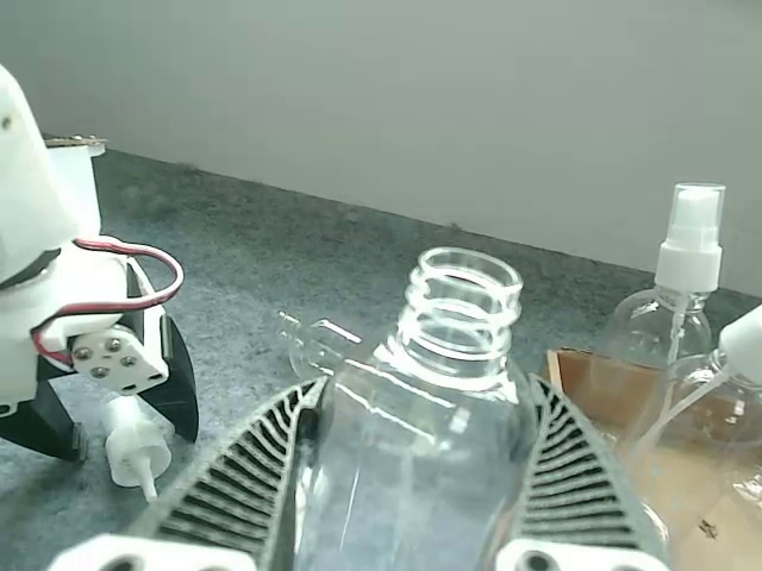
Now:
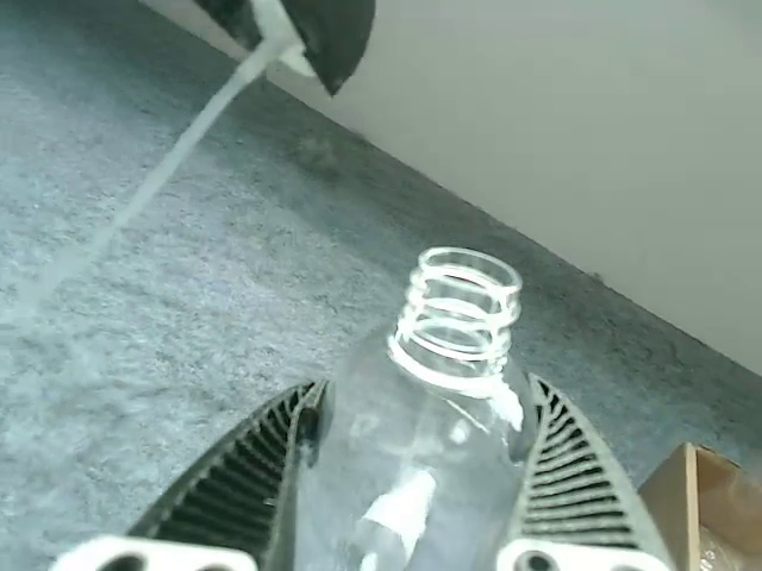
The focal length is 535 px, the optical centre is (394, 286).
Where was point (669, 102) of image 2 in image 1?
[453, 48]
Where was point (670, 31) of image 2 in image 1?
out of view
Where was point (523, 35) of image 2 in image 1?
[302, 24]
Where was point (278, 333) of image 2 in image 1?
hidden
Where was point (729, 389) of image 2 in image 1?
[595, 287]
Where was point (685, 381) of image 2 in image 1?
[553, 293]
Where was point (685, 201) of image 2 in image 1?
[501, 133]
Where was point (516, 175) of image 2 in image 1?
[349, 157]
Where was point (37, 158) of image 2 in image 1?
out of view
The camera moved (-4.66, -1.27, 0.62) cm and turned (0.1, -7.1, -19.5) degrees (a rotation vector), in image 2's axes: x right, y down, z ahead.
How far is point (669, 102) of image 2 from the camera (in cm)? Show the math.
In image 1: (453, 48)
Lens distortion: small
With the camera's turn undone = (453, 48) rotated by (-0.1, 7.1, 19.5) degrees = (599, 87)
Shift in x = 599 − 669 = -70 px
Pixels from centre = 599 − 394 = 205 px
Depth = (focal length × move right − pixels from centre × move ahead) / shift = (535 × (-4.66) − 205 × 0.62) / (-70) = (-2493.1 − 127.1) / (-70) = -2620.2 / (-70) = 37.4 cm
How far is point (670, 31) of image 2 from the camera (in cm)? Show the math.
In image 1: out of view, so can't triangulate
Depth by eye ≈ 36.2 cm
